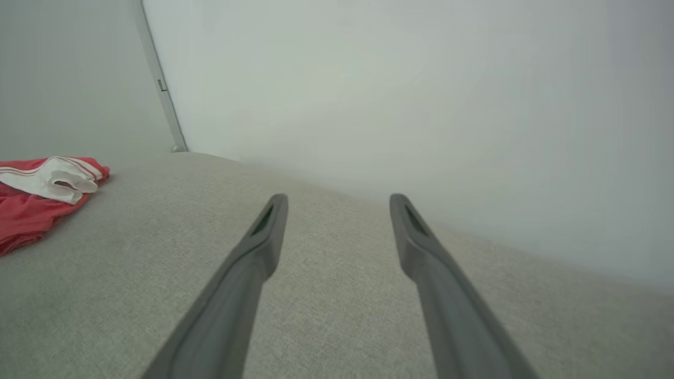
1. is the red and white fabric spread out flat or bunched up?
it's bunched up in a loose heap.
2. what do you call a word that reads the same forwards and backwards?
a palindrome
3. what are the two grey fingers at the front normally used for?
gripping and picking things up
4. How much further away from here is pixel column 513, row 225 than pixel column 580, row 181?
approximately 79 mm
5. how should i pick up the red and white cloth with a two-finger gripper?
pinch a bit that sticks up and lift it slowly so it doesn't slip out.
